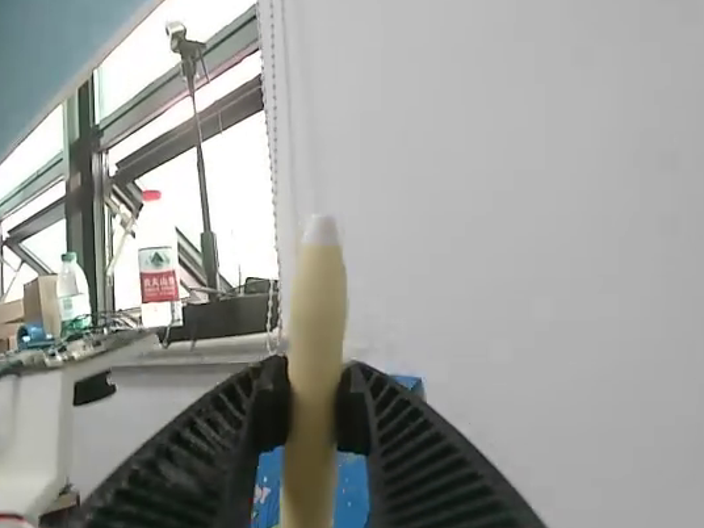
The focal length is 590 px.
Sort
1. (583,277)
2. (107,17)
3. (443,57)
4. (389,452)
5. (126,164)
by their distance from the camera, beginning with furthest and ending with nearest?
(126,164), (107,17), (443,57), (583,277), (389,452)

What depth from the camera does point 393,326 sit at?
21.42 inches

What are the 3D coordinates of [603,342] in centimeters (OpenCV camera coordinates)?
(17.5, 5.4, 41.3)

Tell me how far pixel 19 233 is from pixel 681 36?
180.1 cm

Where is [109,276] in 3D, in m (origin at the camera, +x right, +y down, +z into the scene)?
(-0.535, 0.027, 1.315)

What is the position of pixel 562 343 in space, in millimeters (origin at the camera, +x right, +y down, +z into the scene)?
(154, 58, 434)

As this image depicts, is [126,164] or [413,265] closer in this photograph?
[413,265]

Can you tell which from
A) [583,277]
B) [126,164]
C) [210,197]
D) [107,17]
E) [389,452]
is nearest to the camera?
[389,452]

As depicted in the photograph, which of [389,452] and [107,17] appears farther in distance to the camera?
[107,17]

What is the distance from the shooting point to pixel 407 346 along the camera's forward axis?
53.3 cm

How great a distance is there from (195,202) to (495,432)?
72.2cm

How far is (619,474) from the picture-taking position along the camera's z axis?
1.334 ft

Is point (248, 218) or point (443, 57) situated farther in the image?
point (248, 218)

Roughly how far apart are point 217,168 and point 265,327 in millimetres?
401

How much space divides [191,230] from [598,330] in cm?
74.8

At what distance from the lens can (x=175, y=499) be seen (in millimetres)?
84

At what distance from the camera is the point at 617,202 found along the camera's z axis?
1.343ft

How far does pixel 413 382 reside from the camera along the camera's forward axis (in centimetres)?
51.5

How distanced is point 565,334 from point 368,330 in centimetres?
19.3

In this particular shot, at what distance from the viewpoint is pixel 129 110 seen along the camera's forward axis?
1.226m

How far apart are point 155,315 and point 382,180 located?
0.484 meters

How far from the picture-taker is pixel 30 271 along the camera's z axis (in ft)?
5.600

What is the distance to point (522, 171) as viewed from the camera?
0.459 m
